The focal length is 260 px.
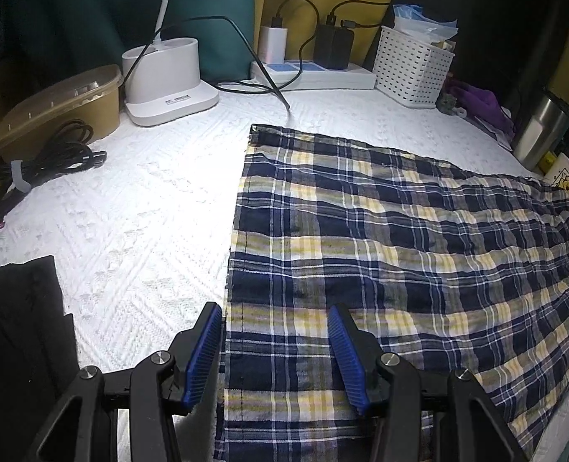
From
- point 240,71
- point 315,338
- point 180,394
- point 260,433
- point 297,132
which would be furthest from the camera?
point 240,71

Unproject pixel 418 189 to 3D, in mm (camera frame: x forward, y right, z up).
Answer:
(187, 110, 35)

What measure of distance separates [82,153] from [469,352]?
33.2 centimetres

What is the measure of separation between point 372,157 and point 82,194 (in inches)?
9.51

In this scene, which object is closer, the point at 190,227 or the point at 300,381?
the point at 300,381

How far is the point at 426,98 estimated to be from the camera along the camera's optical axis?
0.333m

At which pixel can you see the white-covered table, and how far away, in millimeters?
(161, 202), 163 millimeters

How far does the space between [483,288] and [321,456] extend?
0.148 metres

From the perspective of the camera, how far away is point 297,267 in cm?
13.2

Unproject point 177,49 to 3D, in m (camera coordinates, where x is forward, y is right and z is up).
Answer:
(0.211, -0.115, 0.201)

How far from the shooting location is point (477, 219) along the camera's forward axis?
175 mm

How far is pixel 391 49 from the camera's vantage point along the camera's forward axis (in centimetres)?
29.8

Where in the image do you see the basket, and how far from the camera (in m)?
(414,66), 0.284 m

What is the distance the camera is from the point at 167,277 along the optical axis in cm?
13.1

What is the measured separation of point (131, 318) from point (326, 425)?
11.0 centimetres

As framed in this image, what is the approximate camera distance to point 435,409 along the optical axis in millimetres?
59

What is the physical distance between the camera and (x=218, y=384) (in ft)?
0.323

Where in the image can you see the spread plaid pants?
[382, 239]

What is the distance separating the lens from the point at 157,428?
0.043 meters
